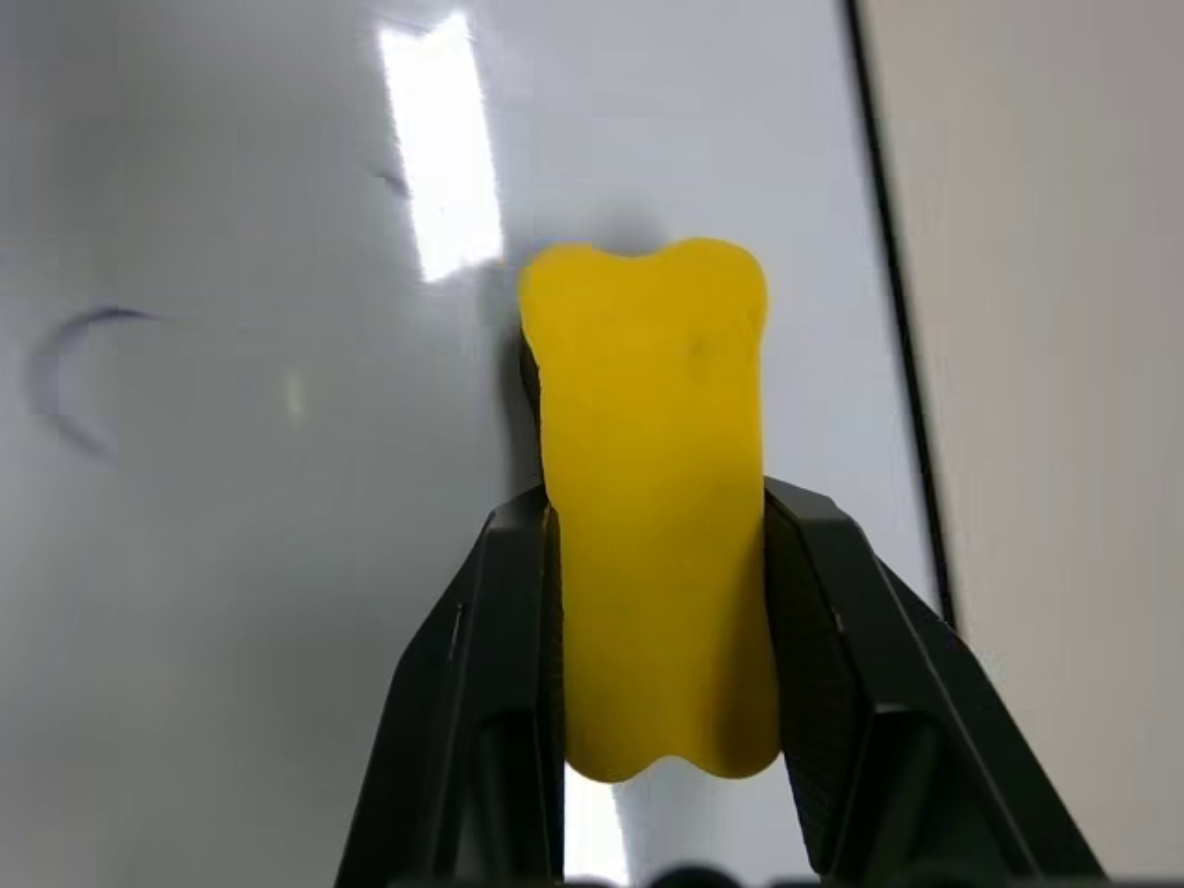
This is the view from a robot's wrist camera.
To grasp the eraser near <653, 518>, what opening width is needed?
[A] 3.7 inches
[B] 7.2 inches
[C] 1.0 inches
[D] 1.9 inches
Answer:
[C] 1.0 inches
